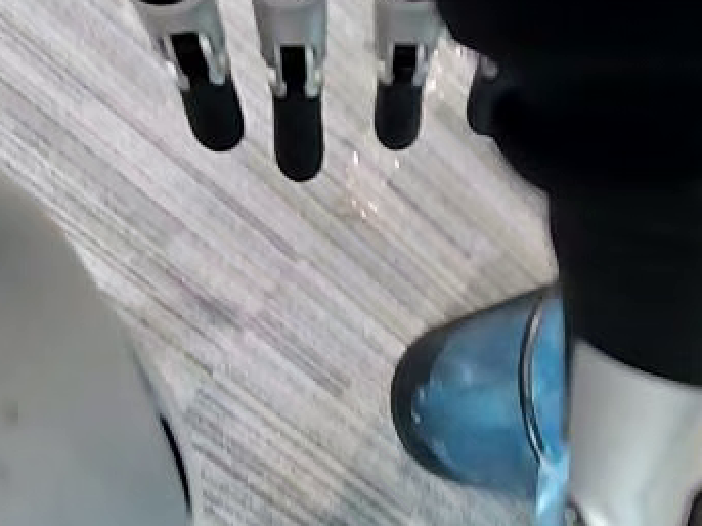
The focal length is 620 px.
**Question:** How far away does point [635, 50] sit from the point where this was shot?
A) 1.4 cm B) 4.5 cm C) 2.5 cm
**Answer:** B) 4.5 cm

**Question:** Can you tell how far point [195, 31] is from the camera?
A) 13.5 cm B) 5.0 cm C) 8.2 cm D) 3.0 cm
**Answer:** A) 13.5 cm

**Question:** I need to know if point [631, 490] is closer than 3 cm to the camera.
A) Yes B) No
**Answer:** B) No

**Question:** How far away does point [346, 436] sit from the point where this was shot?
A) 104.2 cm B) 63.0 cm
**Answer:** B) 63.0 cm

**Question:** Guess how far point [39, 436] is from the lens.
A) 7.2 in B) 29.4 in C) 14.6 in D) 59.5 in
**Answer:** A) 7.2 in

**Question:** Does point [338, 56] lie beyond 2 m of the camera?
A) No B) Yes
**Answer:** A) No

